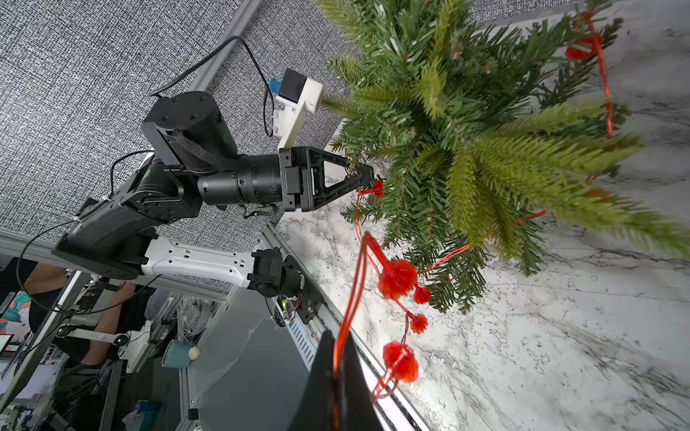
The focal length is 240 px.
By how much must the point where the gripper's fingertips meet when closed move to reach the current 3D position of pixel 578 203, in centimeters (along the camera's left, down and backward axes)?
(-12.0, -5.3, -2.5)

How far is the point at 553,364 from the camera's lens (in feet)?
0.948

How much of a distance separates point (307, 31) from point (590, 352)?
0.907m

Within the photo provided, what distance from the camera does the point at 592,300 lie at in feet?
0.952

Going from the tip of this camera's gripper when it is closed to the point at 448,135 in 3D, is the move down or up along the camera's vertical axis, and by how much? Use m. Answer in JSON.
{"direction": "up", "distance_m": 0.103}

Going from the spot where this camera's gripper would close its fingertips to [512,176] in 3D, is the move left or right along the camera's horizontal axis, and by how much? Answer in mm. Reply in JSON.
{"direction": "right", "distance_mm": 110}

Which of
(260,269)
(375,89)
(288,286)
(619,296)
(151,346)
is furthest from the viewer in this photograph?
(151,346)

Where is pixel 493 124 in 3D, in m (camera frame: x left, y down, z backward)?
(-0.124, -0.063, -0.190)

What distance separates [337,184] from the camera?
0.285 meters

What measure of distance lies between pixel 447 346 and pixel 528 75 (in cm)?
34.1

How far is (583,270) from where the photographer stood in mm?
306

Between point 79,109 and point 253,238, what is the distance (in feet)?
1.778

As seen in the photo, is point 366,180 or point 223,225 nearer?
point 366,180

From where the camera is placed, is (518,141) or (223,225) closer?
(518,141)

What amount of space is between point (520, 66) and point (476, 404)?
36.9 cm

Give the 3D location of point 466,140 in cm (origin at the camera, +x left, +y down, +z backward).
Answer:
(-9.8, -4.8, -18.0)

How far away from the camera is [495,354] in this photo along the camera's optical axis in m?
0.327

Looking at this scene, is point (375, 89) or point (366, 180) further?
point (366, 180)

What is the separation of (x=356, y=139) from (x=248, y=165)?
12.5cm

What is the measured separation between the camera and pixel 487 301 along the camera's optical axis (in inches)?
14.09

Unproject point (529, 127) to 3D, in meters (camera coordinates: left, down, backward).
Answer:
(-0.132, -0.052, -0.165)

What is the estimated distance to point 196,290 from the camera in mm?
809

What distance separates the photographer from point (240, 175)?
0.275 meters

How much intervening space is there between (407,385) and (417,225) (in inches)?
11.34

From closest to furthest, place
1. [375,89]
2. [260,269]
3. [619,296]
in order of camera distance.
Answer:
[375,89], [619,296], [260,269]

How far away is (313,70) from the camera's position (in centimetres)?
80.3

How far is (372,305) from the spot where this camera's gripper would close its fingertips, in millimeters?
411
